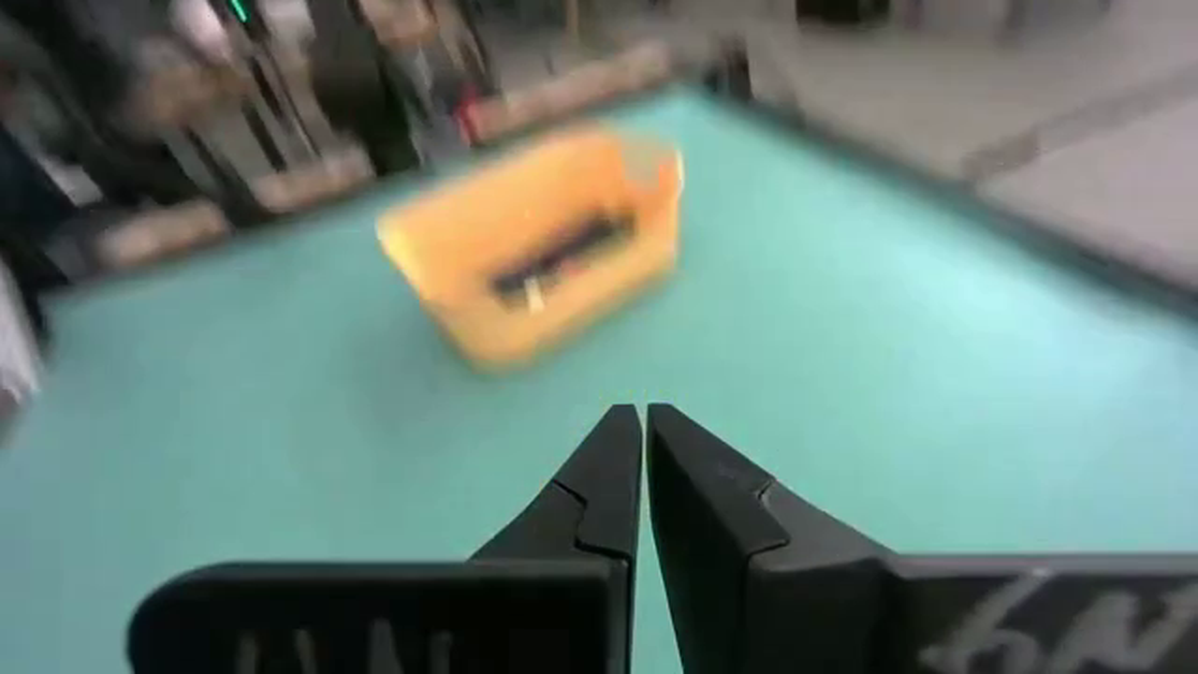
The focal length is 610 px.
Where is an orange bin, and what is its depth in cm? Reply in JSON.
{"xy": [483, 225], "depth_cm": 47.5}
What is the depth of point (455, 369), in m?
0.367
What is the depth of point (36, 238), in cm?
55.6
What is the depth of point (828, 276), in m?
0.379
